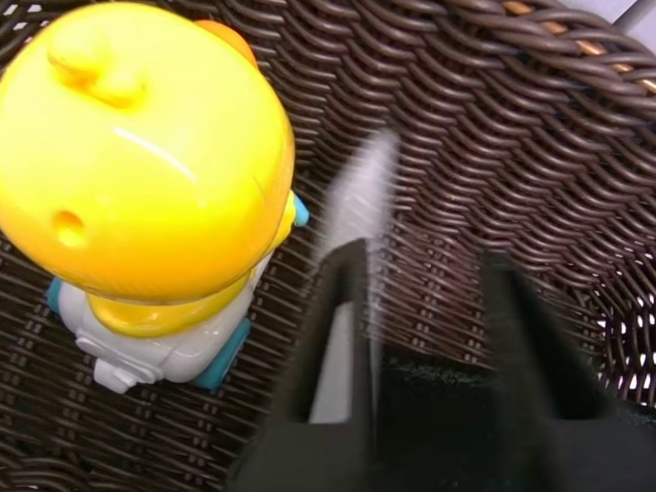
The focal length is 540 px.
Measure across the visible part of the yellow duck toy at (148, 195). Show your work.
Real size ≈ 4.7 cm
Endpoints: (41, 265), (283, 109)
Size in the image = √((283 − 41)² + (265 − 109)²) = 288 px
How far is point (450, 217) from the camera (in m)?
0.210
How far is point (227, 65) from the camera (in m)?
0.086
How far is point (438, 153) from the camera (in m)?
0.181
